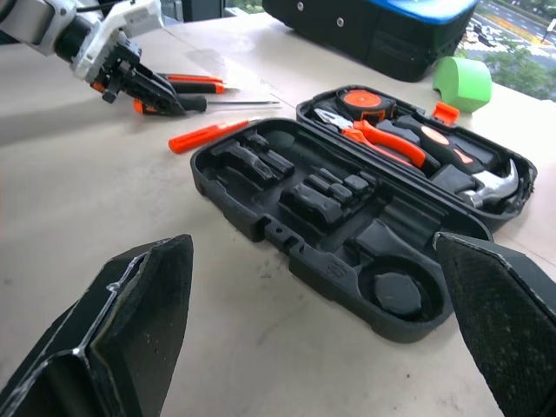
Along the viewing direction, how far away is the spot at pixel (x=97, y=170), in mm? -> Its depth is about 326 millimetres.
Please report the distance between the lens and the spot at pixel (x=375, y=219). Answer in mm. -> Looks like 283 millimetres.
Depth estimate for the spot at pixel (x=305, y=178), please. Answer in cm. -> The spot at pixel (x=305, y=178) sits about 31.3 centimetres away.
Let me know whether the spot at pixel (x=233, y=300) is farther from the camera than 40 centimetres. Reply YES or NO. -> NO
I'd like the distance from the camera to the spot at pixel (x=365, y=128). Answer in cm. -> 37.0 centimetres from the camera.
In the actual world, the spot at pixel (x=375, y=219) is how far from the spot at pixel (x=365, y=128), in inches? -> About 5.1 inches apart.
